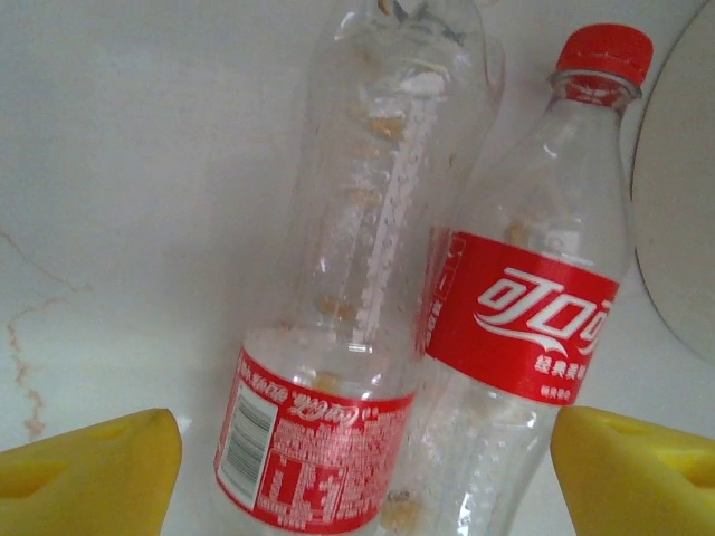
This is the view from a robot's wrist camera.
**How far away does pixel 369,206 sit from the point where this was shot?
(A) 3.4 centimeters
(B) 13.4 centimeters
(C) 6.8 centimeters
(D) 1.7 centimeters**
B

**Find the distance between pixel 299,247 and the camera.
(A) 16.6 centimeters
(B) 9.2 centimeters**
A

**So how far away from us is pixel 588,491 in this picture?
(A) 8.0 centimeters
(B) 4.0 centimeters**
A

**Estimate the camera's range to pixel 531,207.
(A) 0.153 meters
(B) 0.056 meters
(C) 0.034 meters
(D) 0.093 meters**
A

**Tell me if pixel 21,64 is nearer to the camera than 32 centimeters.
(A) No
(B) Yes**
B

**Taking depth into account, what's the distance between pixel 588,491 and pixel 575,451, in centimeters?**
0.7 centimeters

